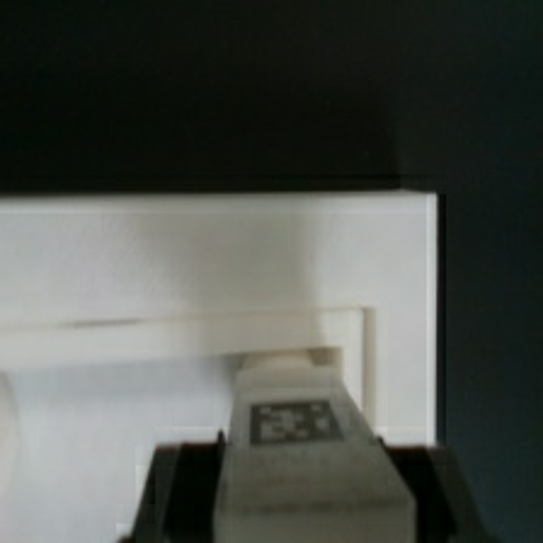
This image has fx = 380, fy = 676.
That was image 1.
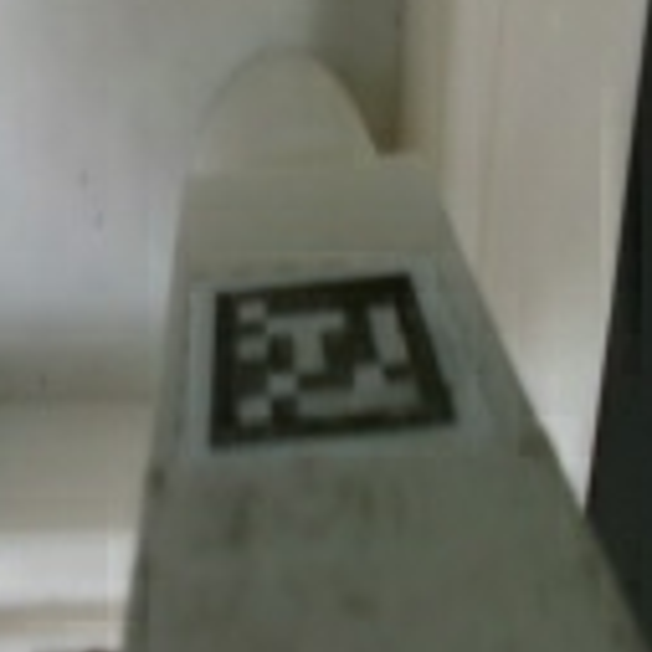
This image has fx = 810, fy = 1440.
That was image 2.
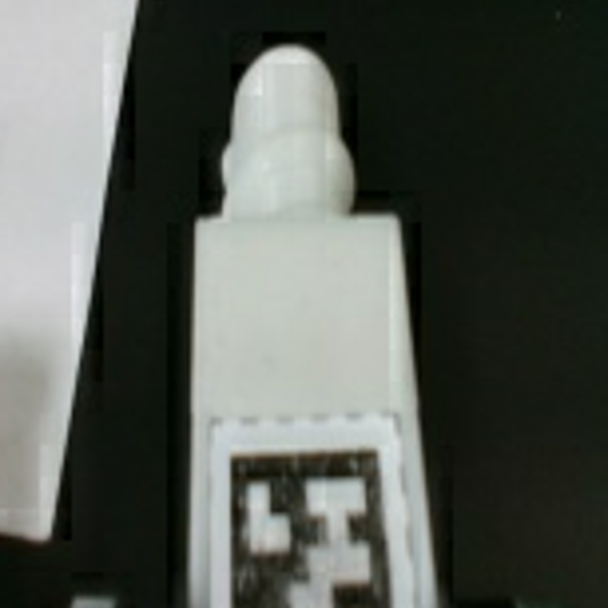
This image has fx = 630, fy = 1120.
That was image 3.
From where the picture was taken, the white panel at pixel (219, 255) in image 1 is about twelve centimetres away.
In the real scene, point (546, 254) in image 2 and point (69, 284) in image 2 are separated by eight centimetres, point to point.
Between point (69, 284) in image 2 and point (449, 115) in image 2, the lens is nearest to point (449, 115) in image 2.
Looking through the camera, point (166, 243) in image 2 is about fourteen centimetres away.
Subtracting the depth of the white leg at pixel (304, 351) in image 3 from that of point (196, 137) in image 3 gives five centimetres.
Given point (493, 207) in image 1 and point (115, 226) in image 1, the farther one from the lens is point (493, 207) in image 1.
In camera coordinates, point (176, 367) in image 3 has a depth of twelve centimetres.
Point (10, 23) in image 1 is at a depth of thirteen centimetres.
